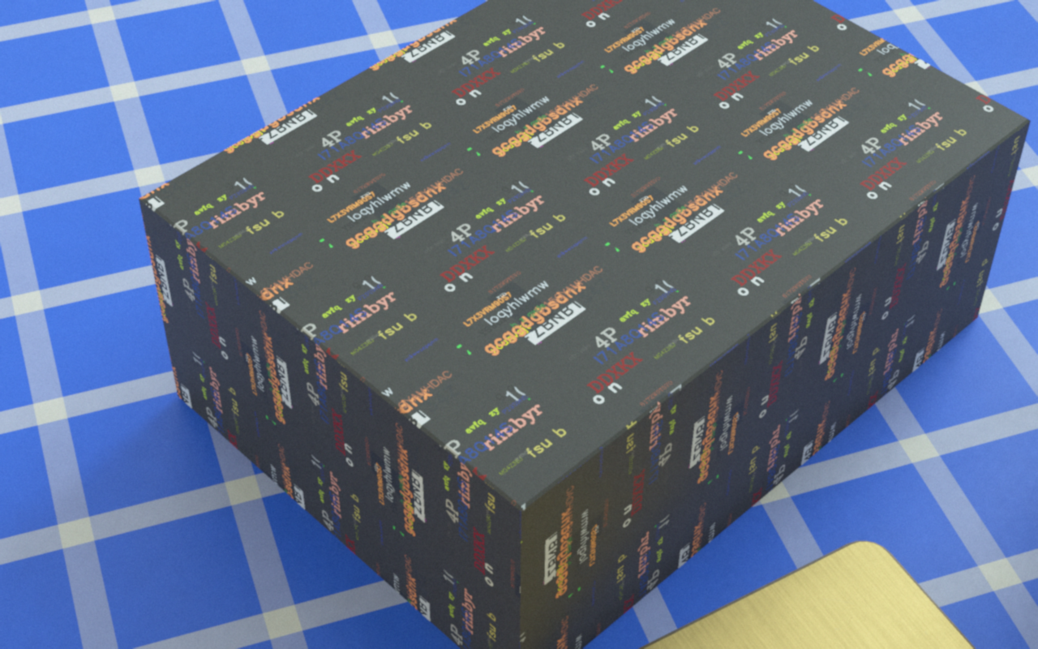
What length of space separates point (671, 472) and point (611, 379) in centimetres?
4.1

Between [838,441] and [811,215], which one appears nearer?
[811,215]

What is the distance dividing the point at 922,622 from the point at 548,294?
150 millimetres

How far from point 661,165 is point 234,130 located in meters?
0.221

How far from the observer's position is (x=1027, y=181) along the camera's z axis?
27.34 inches

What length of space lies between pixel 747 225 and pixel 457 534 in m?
0.129

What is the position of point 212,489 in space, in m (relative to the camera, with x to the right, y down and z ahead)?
(-0.100, 0.054, 0.588)

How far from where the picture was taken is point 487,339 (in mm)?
508

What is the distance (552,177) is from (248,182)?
0.094 m

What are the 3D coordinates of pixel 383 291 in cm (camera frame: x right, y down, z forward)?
(-3.9, -0.9, 52.1)

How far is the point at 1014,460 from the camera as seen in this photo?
598 mm

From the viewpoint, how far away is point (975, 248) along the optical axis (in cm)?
60.3

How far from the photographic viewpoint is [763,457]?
56.7 centimetres

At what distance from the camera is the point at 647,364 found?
0.502 meters

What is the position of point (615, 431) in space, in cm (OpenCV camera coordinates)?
(2.6, 2.9, 48.4)

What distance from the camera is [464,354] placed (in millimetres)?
504

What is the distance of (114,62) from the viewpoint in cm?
74.3

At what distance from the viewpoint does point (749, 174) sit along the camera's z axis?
55.7 cm

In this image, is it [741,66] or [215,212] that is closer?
[215,212]

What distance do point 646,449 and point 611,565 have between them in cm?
4.5
